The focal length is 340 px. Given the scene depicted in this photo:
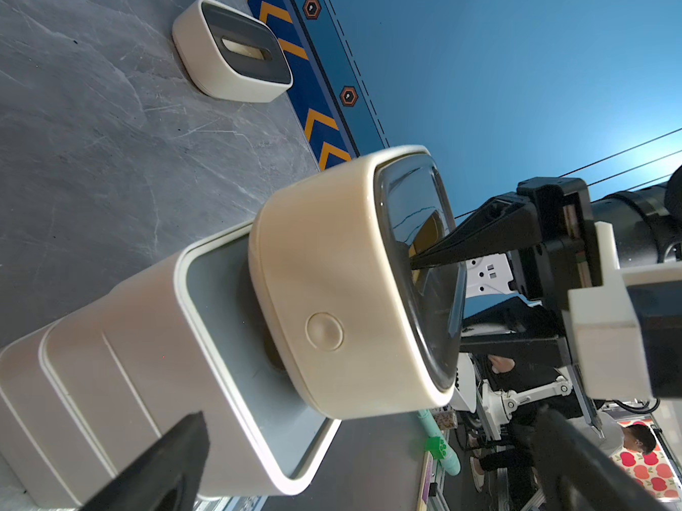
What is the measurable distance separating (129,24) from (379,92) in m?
0.464

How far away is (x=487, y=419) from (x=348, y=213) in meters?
1.377

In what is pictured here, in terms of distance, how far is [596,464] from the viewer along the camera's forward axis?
0.070 meters

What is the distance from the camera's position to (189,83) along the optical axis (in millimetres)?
523

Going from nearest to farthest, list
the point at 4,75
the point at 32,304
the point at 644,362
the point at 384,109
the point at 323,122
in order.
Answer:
1. the point at 644,362
2. the point at 32,304
3. the point at 4,75
4. the point at 384,109
5. the point at 323,122

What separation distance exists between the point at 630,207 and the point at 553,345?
0.091 metres

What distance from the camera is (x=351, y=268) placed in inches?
5.24

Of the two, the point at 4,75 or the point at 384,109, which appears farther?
the point at 384,109

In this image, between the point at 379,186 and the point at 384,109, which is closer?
the point at 379,186

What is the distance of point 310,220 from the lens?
14.0 centimetres

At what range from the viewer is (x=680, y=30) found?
50.3cm

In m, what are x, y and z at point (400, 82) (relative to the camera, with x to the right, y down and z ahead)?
(0.133, -0.357, 0.721)

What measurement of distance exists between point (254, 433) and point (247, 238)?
0.284ft

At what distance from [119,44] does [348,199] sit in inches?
18.65

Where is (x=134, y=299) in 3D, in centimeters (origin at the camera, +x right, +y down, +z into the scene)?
(-9.0, 1.8, 16.2)

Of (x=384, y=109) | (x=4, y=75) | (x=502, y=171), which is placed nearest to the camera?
(x=4, y=75)

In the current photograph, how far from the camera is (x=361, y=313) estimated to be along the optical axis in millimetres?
136

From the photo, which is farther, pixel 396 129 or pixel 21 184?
pixel 396 129

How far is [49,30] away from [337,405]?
470mm

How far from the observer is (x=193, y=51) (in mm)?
503

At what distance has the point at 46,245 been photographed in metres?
0.328

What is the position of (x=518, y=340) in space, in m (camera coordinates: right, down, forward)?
(0.107, 0.048, 0.197)

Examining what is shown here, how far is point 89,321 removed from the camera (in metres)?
0.187
